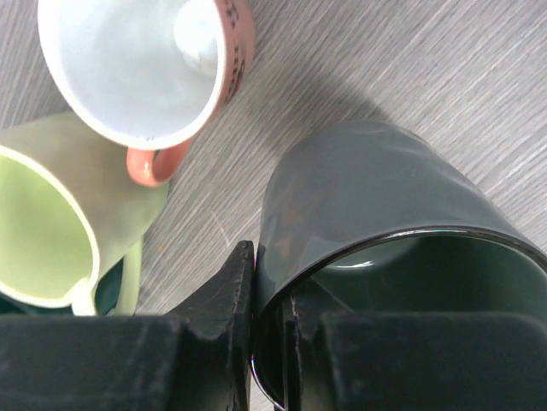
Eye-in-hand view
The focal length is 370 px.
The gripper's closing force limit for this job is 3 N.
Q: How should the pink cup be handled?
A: Gently, since it could chip or break.
Q: The dark grey mug located at <379, 171> from the surface at <211, 189>, distance? I need it in mm.
A: approx 151 millimeters
Q: Which sits further from the lens, the surface at <508, 389> or the dark grey mug located at <379, 171>?
A: I'd go with the dark grey mug located at <379, 171>.
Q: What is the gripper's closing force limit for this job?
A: The closing force limit is 3 N.
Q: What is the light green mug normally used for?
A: Holding drinks.
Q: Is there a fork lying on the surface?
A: No, there is no fork in view.
